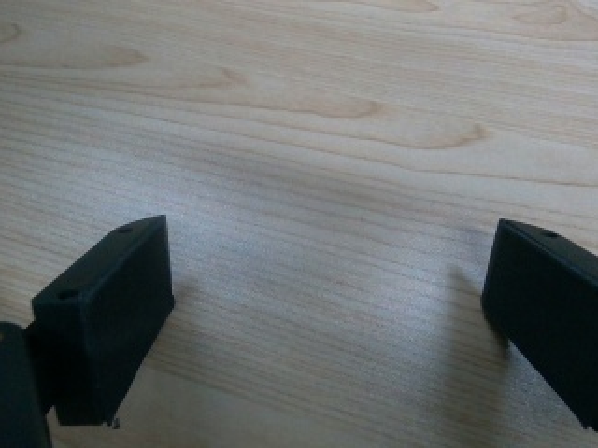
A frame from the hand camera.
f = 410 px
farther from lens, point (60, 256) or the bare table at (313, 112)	The bare table at (313, 112)
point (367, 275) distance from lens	0.106 metres
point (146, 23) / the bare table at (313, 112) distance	0.076 metres
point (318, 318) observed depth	0.101 metres
